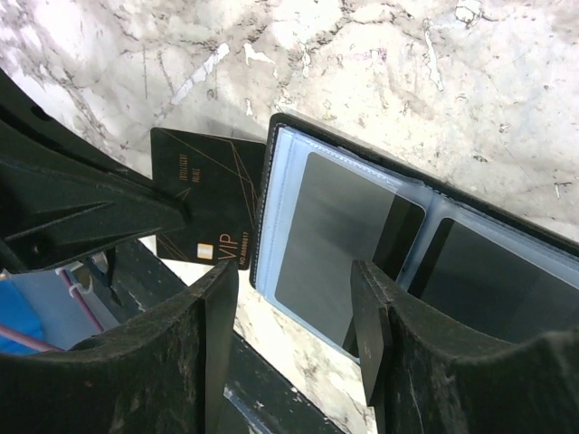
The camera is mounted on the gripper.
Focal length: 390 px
Could you estimate how far the spot at pixel (246,193) is from the camera? Use cm. Return JSON.
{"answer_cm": 20.3}
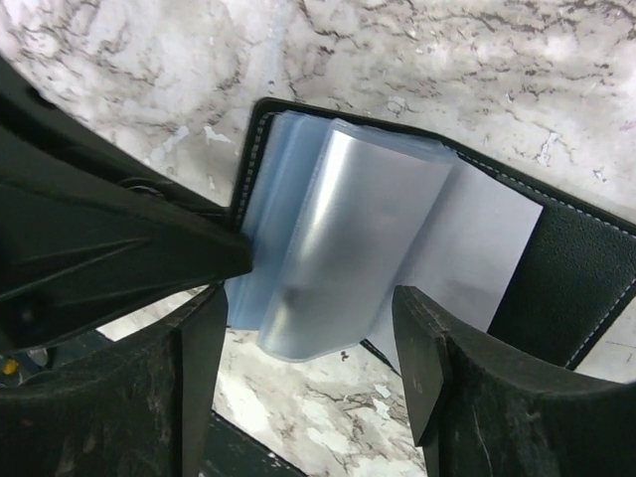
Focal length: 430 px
Could you estimate how far the spot at pixel (399,222) is from the camera? Use cm. Return JSON.
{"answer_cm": 15.4}
